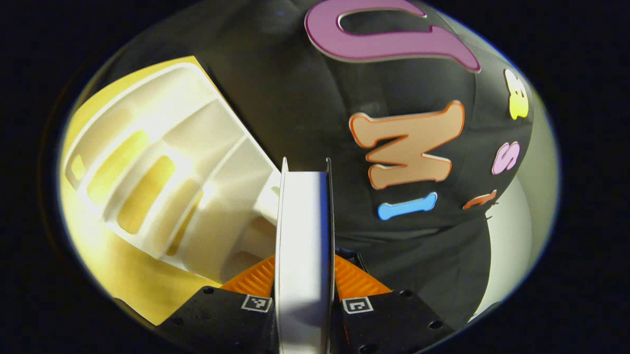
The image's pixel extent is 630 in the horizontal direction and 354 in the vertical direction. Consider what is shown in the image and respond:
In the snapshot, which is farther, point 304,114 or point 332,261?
point 304,114

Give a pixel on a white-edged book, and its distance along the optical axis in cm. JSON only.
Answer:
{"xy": [303, 243], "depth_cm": 10.3}

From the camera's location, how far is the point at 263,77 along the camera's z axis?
1.135ft

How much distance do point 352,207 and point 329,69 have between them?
619 millimetres

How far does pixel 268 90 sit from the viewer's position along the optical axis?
37.5 cm

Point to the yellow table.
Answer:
(124,285)

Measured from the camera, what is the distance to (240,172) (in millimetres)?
300

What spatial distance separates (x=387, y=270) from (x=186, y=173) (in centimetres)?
141.9

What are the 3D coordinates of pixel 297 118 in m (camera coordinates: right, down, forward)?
(-0.045, -0.182, 0.431)

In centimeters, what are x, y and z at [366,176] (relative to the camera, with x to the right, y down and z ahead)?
(17.7, -0.4, 55.5)

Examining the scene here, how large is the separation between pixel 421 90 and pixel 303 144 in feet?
1.248

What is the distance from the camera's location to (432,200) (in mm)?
655

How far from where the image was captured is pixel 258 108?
42.7cm

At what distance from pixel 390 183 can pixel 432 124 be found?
0.287 meters

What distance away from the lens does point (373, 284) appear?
80 mm

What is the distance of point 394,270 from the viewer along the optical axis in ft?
3.337

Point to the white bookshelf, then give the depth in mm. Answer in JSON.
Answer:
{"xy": [182, 174], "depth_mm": 282}

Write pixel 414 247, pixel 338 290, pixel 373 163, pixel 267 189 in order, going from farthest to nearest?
1. pixel 414 247
2. pixel 373 163
3. pixel 267 189
4. pixel 338 290

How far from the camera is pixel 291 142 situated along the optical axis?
50.7 cm
